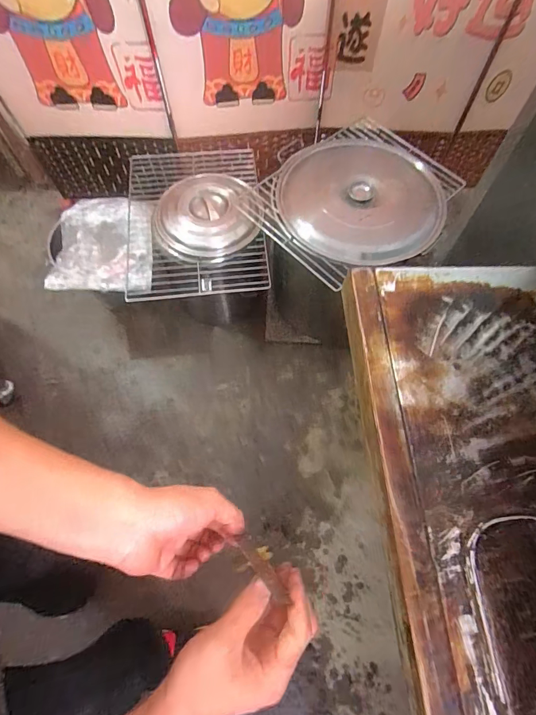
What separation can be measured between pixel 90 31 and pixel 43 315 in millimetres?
973

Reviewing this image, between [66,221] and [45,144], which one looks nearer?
[66,221]

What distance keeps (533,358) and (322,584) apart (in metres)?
0.95

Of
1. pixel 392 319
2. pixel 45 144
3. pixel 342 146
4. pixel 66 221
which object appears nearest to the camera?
pixel 392 319

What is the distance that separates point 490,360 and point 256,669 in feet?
1.25

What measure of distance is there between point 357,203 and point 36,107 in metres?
1.12

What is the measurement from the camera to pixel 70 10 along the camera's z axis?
1.09m

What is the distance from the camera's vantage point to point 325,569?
3.602 ft

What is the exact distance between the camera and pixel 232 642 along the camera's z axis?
30.7 cm

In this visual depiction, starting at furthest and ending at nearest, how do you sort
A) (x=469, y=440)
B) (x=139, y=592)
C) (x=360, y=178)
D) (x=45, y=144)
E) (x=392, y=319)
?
(x=45, y=144), (x=360, y=178), (x=139, y=592), (x=392, y=319), (x=469, y=440)

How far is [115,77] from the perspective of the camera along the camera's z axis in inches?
48.46

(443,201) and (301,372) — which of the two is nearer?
(443,201)

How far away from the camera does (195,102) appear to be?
1.34m

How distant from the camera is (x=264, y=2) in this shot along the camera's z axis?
3.569 ft

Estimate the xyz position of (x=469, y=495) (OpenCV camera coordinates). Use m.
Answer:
(0.195, 0.134, 0.352)

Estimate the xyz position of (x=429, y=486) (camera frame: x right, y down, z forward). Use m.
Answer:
(0.158, 0.126, 0.355)

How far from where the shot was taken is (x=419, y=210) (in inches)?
39.87

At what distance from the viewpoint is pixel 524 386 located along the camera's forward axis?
0.40m

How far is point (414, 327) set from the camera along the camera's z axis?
43.4 cm

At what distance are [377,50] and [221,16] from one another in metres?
0.47

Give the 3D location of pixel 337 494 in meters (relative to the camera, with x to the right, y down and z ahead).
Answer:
(0.228, 0.442, 1.190)

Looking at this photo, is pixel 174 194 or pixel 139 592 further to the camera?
pixel 174 194

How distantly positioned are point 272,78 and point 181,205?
20.14 inches
